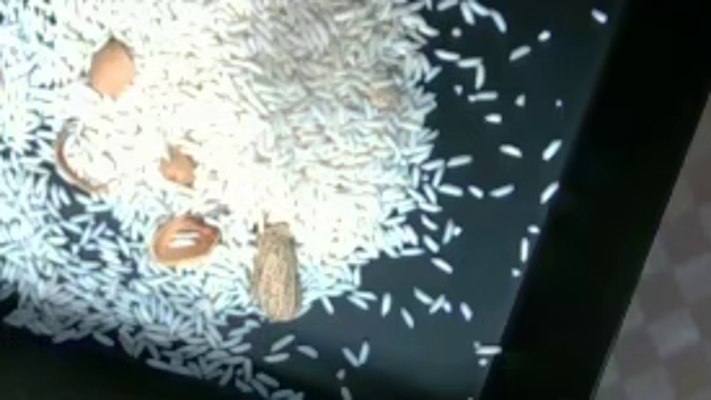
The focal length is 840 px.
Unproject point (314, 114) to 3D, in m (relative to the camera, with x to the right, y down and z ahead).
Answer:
(-0.011, -0.022, 0.218)

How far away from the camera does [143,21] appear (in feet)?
0.688

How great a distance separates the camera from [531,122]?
0.746ft

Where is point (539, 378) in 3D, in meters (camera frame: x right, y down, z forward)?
(0.048, 0.047, 0.228)

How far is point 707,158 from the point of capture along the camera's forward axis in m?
0.234

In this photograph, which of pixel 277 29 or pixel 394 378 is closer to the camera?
pixel 277 29

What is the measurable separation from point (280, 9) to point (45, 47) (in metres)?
0.061

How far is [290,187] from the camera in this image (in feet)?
0.725

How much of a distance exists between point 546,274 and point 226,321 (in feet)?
0.287

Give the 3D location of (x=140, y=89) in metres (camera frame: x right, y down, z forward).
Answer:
(-0.056, -0.029, 0.212)

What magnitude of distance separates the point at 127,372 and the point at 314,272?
0.188 ft

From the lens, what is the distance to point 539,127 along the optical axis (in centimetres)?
22.8

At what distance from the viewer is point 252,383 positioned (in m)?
0.232

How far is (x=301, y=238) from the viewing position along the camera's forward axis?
0.225m

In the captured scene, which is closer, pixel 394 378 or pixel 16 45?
pixel 16 45

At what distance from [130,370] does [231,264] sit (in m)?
0.040

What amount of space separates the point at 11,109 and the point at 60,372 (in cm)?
7.0

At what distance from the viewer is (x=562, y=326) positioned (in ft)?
0.733

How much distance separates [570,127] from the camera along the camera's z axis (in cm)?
22.9

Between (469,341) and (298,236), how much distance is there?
0.057 metres
